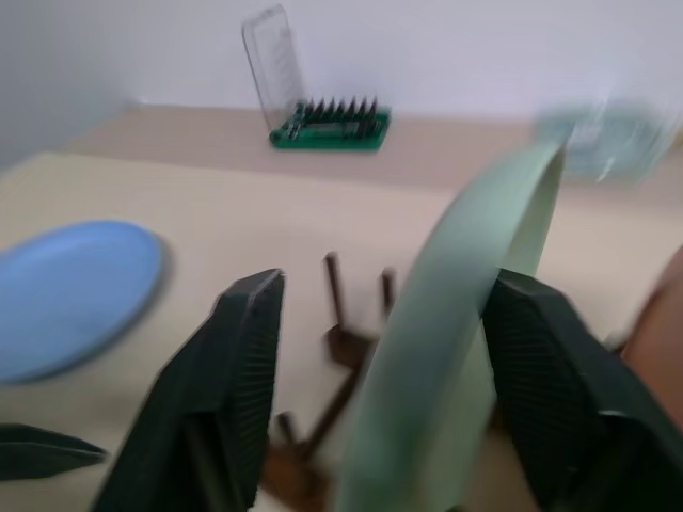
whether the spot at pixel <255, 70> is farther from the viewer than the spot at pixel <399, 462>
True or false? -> True.
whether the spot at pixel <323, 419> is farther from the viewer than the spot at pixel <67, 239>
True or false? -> False.
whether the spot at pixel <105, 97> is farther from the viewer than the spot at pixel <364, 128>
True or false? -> True.
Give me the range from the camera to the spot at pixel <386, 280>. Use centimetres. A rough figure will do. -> 34
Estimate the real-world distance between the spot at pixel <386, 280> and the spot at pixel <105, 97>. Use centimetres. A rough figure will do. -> 74
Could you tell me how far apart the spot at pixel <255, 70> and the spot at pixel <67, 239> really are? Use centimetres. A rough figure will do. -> 33
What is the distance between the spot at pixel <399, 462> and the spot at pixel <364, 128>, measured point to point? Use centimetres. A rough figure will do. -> 50
